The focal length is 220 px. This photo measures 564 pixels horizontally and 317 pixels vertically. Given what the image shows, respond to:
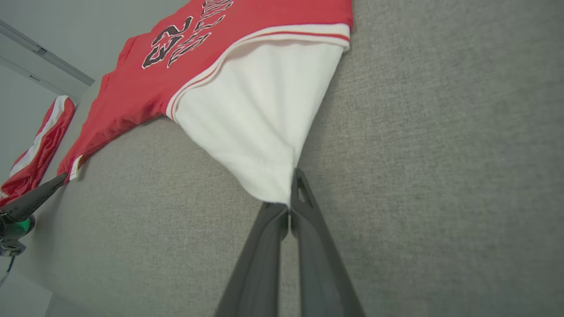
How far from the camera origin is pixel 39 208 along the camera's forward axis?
34.8cm

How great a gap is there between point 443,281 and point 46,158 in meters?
0.60

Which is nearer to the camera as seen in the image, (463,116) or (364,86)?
(463,116)

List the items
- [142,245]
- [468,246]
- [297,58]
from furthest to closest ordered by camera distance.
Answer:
[142,245]
[297,58]
[468,246]

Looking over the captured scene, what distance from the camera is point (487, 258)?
77 millimetres

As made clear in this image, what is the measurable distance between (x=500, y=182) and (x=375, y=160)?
0.153 feet

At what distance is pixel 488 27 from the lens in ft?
0.33

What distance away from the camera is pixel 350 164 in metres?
0.11

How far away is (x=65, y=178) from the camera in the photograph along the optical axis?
11.74 inches

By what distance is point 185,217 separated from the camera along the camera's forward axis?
15.5 centimetres

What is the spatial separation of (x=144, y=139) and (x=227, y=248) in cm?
15.3

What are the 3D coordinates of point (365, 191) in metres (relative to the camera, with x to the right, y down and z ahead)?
(0.039, 0.016, 0.103)

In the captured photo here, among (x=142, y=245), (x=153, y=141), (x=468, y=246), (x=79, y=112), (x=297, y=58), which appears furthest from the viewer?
(x=79, y=112)

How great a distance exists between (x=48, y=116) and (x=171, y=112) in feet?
1.80

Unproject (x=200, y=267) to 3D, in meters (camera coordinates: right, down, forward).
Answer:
(-0.053, 0.071, 0.139)

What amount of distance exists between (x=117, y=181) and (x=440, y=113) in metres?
0.27

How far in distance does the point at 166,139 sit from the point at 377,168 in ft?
0.58

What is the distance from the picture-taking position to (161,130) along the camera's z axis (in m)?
0.20

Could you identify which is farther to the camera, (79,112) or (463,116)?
(79,112)

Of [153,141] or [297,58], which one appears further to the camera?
[153,141]

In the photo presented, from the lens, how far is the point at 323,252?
0.06m

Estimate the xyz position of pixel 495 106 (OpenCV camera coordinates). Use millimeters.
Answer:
(90, -21, 89)

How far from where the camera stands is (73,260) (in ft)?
0.77
